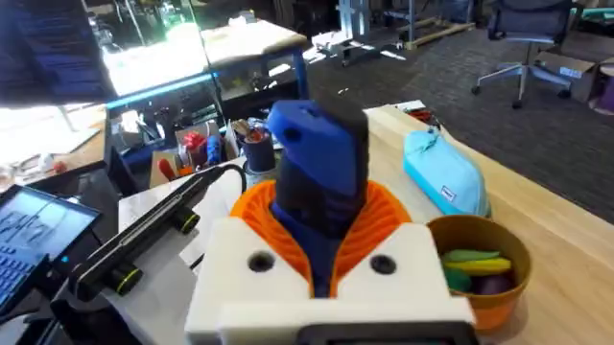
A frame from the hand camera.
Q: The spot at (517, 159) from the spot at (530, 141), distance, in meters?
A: 0.221 meters
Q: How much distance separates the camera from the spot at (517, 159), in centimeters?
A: 203.0 centimeters
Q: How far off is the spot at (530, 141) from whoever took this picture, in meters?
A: 2.149 meters
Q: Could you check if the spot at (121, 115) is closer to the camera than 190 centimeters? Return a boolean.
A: false
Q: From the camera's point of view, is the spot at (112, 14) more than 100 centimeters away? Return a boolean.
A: true
